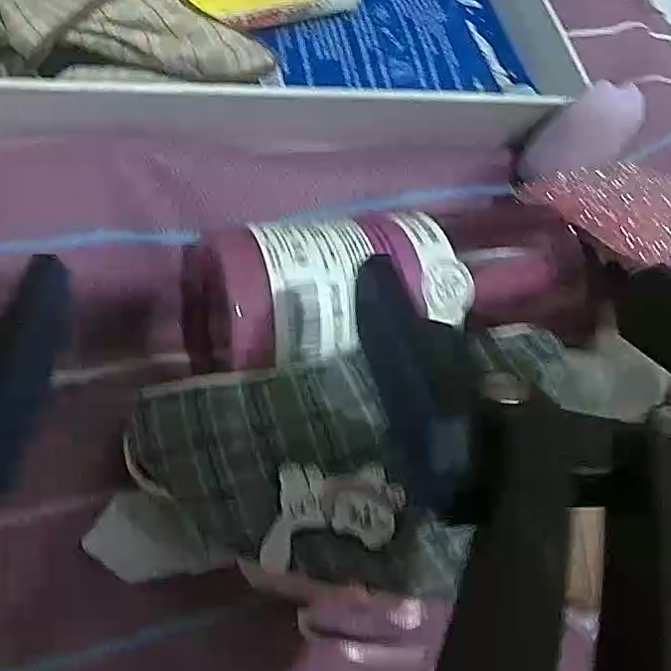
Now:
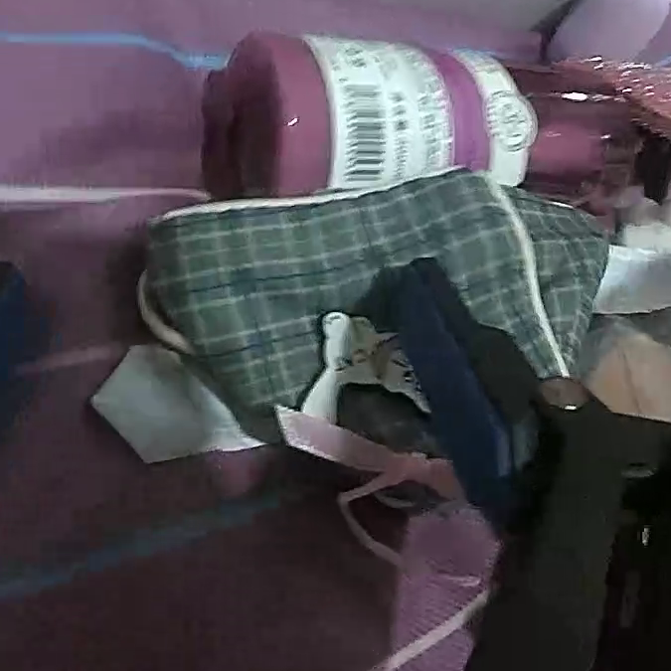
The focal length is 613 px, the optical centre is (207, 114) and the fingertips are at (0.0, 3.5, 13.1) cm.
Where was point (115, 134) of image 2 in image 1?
[100, 318]
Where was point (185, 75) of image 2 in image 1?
[161, 255]
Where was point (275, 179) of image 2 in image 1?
[233, 358]
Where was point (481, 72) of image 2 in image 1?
[423, 241]
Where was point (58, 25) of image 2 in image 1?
[46, 227]
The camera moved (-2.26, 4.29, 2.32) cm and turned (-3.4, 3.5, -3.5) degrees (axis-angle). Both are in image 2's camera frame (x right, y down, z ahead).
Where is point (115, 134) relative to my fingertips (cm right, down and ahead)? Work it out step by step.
Same point in image 1: (100, 318)
Lens distortion: too large to triangulate
Depth ≈ 14.4 cm
Right of the camera = (x − centre x) × depth / focal length = (115 − 207) × 14.4 / 613 = -2.2 cm
Down from the camera = (y − centre y) × depth / focal length = (134 − 114) × 14.4 / 613 = 0.5 cm
Offset = (right, down, depth) − fingertips = (-2.2, 0.5, 14.4) − (0.0, 3.5, 13.1) = (-2.2, -3.0, 1.3) cm
Between the fingers? no
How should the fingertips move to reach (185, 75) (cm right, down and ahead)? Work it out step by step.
Same point in image 1: (161, 255)
Lens distortion: small
Corrected for the turn = (161, 255) rotated by (3.4, -3.5, 3.5) degrees = (116, 214)
Disparity in y = 214 − 75 = 139 px
Pixels from centre = 214 − 114 = 100 px
Depth = (focal length × move down − pixels from centre × move ahead) / disparity = (613 × 4.29 − 100 × 2.32) / 139 = (2629.77 − 232) / 139 = 2397.77 / 139 = 17.3 cm
Right of the camera = (x − centre x) × depth / focal length = (185 − 207) × 17.3 / 613 = -0.6 cm
Down from the camera = (y − centre y) × depth / focal length = (75 − 114) × 17.3 / 613 = -1.1 cm
Offset = (right, down, depth) − fingertips = (-0.6, -1.1, 17.3) − (0.0, 3.5, 13.1) = (-0.6, -4.6, 4.2) cm
Between the fingers? no
